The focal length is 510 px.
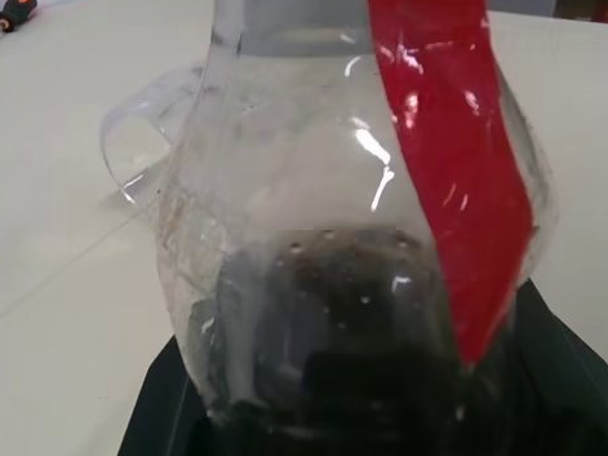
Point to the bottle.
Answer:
(351, 222)

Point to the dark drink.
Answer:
[341,389]

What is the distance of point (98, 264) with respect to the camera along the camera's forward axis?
0.751ft

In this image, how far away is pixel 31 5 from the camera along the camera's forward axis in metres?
0.55

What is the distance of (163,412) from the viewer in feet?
0.21

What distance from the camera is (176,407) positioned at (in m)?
0.06

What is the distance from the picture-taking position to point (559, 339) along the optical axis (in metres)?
0.07

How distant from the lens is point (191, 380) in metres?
0.07

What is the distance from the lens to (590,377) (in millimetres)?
66

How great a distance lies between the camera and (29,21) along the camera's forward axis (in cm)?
54.9

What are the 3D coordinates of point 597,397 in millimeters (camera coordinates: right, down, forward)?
(37, 21, 64)

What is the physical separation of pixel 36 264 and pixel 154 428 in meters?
0.20

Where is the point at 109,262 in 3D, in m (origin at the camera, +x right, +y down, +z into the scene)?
(-0.086, 0.016, 0.229)
